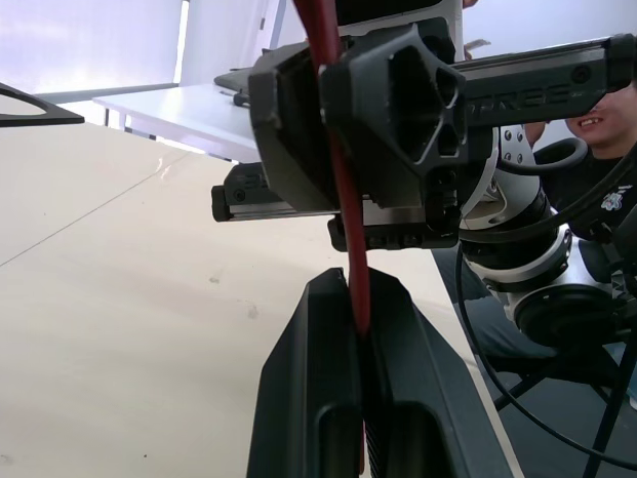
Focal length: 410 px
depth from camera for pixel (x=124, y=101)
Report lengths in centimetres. 104.4 centimetres
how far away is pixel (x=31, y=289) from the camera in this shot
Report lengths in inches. 11.0 inches
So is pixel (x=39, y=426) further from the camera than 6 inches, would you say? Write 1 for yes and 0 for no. 1
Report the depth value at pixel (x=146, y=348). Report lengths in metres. 0.264 metres
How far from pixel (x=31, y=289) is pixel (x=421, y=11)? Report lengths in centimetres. 30.4 centimetres
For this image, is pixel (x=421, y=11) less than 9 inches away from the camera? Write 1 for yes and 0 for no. 1
